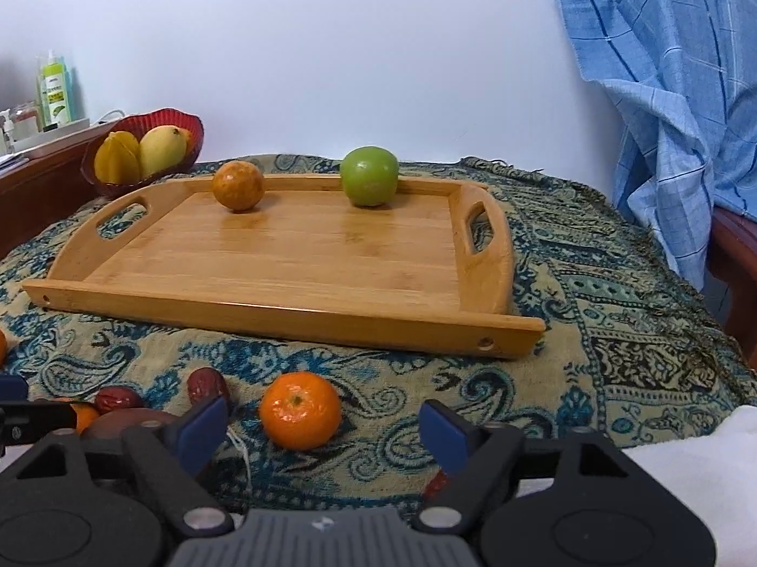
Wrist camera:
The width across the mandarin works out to 0.038 m.
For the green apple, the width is 0.054 m.
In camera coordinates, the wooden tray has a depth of 0.323 m.
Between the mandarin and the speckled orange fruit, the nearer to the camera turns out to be the mandarin.
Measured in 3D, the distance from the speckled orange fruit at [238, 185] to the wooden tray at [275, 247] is 0.093 m.
